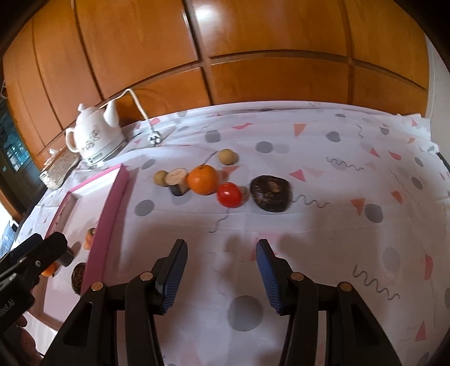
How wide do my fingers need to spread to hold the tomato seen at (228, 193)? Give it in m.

0.028 meters

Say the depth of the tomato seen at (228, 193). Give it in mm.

193 millimeters

